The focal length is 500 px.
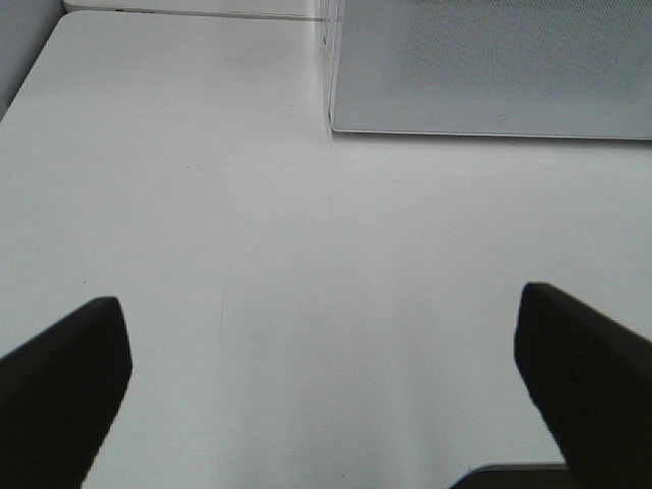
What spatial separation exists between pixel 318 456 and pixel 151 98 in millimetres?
414

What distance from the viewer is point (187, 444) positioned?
33.4 cm

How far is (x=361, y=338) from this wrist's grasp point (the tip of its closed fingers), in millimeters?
278

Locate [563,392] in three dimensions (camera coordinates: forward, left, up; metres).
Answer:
(0.105, -0.050, -0.035)

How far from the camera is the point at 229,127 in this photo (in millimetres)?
537

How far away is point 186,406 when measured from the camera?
0.349m

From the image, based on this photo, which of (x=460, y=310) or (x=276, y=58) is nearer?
(x=460, y=310)

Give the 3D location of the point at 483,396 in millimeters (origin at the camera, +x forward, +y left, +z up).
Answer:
(368, -116, -127)

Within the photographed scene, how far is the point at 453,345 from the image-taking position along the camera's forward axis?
392 millimetres

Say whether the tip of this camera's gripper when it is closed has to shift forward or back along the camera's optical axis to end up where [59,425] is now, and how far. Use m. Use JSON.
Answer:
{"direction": "back", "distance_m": 0.030}

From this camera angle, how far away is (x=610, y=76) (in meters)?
0.485

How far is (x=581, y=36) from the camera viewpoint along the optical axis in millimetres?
451

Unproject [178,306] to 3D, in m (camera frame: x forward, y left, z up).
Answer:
(0.398, 0.115, -0.066)

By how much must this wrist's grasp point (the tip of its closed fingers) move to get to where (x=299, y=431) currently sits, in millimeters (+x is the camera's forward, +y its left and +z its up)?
(223, 17, -110)

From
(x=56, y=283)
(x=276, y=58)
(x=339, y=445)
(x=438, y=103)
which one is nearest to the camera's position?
(x=339, y=445)

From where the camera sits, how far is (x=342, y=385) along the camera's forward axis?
366 millimetres

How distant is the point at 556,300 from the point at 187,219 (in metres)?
0.386

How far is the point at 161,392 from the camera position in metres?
0.354

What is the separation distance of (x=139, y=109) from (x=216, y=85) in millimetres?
92

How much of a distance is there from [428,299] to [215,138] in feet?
0.896

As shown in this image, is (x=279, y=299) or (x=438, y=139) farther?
(x=438, y=139)

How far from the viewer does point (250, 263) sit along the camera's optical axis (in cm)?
42.8

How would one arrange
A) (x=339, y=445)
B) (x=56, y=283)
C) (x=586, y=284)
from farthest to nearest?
(x=586, y=284) > (x=56, y=283) > (x=339, y=445)

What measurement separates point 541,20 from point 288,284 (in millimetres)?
314

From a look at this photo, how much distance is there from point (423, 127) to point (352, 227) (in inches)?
5.70

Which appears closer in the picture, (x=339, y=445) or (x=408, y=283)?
(x=339, y=445)

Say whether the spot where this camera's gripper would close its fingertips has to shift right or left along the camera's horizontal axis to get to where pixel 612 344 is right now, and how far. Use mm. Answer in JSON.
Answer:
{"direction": "right", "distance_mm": 52}
